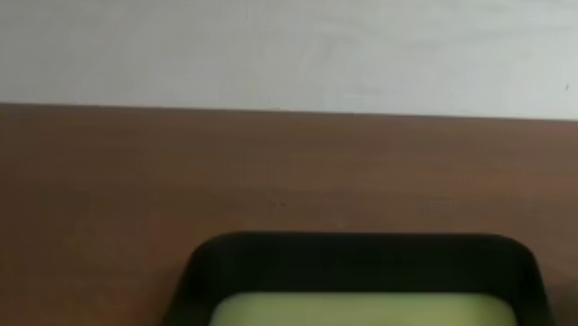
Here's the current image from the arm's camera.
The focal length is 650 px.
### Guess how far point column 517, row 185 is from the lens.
49 centimetres

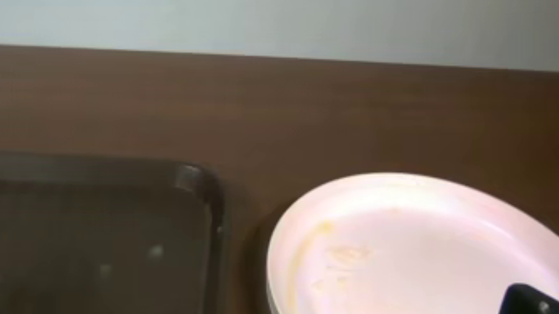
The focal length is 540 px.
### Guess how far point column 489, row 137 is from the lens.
51 centimetres

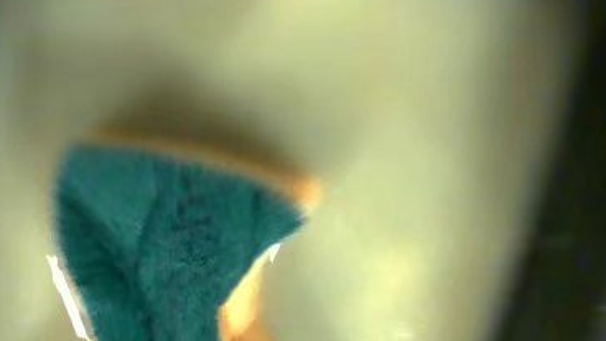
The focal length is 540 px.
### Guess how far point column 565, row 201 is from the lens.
15 centimetres

